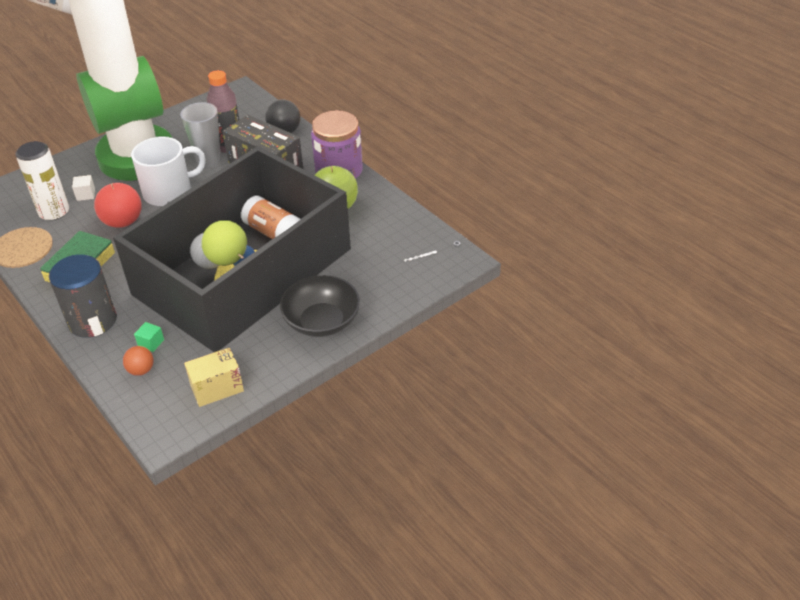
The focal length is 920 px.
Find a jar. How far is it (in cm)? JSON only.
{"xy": [337, 142], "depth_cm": 159.1}
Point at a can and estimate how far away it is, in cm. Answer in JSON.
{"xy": [83, 295], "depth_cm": 133.3}
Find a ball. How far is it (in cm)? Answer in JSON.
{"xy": [138, 360], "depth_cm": 130.9}
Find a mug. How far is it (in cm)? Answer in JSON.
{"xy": [165, 175], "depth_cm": 157.8}
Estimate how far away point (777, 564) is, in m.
2.04
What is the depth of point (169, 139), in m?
1.62
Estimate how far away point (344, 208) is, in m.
1.46
